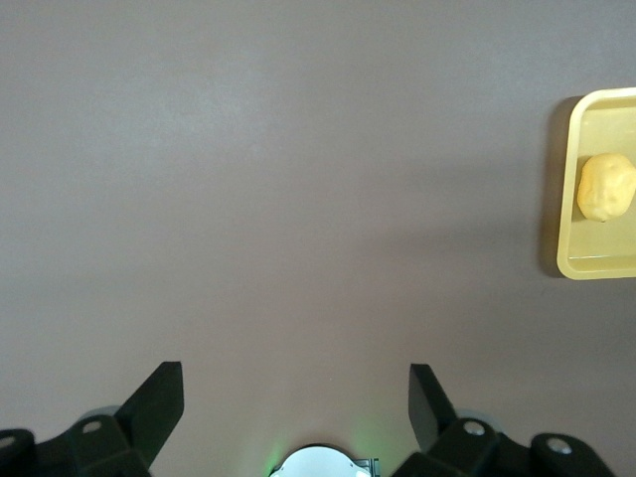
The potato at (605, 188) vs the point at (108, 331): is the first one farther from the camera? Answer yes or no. No
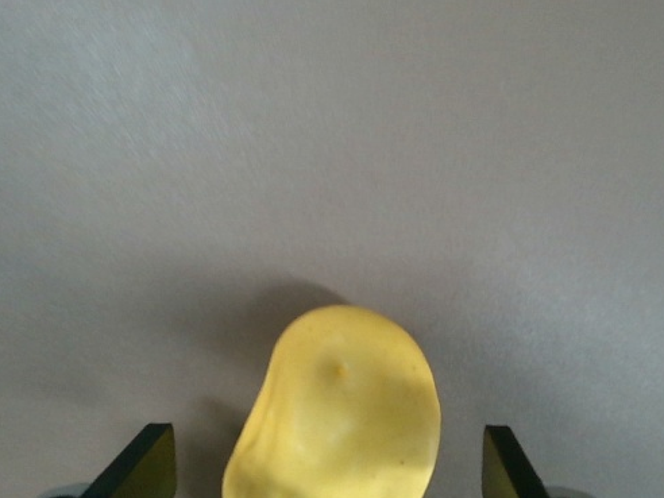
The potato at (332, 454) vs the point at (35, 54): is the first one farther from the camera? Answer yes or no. No
